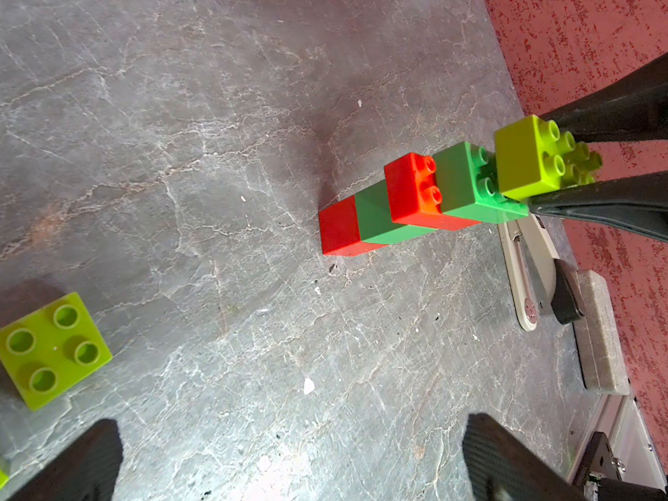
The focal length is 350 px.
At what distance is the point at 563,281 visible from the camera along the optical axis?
0.433m

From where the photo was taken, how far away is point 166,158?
0.195m

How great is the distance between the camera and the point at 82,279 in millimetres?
155

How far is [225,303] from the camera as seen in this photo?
0.204 metres

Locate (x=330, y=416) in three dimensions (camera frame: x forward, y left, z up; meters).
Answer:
(0.238, 0.004, -0.102)

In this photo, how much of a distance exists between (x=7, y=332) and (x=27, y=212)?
0.180ft

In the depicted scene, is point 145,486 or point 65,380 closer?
point 65,380

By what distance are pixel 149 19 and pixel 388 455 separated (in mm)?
321

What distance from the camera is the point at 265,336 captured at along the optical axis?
0.217 meters

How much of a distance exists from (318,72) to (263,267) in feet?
0.586

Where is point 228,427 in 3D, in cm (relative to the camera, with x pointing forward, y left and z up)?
(19.0, 5.8, -9.0)

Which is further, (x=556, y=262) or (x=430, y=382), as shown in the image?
(x=556, y=262)

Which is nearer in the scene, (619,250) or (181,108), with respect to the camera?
(181,108)

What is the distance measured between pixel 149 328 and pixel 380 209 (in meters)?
0.148

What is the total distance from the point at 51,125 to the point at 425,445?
0.323 metres

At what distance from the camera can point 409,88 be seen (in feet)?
1.337

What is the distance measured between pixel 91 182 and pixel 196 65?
10.5cm

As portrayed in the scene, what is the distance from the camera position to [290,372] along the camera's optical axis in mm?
225

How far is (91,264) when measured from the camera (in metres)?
0.160

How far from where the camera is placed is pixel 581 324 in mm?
567

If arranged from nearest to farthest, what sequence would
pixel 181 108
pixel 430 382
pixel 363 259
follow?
pixel 181 108 → pixel 363 259 → pixel 430 382

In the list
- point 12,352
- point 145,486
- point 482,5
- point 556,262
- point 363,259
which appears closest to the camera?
point 12,352

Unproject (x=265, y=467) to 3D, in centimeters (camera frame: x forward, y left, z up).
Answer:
(20.1, 4.0, -11.4)
